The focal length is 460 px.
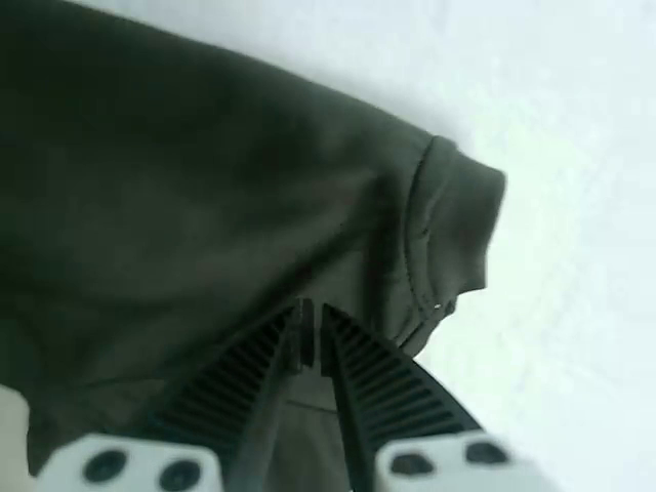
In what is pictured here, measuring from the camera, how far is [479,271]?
17.4 cm

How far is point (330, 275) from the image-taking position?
16.9 cm

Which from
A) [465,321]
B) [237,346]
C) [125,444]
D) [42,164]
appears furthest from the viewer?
[465,321]

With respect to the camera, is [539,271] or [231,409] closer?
[231,409]

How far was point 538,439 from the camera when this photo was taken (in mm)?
204

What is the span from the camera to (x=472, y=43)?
0.157 meters

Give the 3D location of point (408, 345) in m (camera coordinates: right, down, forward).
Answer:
(0.027, 0.038, 0.177)

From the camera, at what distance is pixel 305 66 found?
0.156 meters

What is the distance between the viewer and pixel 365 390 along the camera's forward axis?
0.316 ft

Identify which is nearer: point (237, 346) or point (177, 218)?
point (237, 346)

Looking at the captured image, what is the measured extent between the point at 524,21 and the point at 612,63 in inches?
1.39

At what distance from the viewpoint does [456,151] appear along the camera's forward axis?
6.35 inches

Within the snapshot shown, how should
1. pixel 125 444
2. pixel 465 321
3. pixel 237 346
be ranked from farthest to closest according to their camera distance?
1. pixel 465 321
2. pixel 237 346
3. pixel 125 444

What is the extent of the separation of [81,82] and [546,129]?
0.160 m

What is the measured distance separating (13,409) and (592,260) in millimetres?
241

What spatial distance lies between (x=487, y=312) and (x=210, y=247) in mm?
111

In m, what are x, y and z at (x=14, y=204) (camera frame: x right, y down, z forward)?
(-0.111, -0.014, 0.158)

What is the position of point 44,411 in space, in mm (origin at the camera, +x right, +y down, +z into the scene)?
(-113, 63, 178)

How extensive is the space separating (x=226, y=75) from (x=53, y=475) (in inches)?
4.87

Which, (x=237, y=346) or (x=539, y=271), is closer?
(x=237, y=346)

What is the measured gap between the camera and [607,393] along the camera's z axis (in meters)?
0.199

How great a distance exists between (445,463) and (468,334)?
0.121 m

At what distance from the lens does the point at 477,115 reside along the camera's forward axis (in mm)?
164
